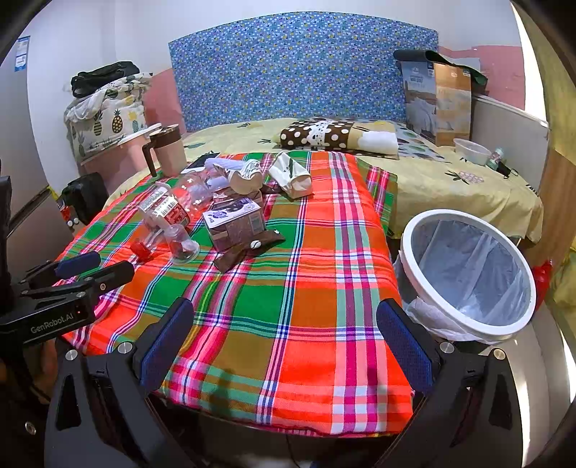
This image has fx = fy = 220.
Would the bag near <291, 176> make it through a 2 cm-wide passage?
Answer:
no
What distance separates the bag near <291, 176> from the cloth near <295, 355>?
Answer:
Approximately 27.4 cm.
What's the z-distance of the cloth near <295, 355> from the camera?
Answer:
Close to 16.0 cm.
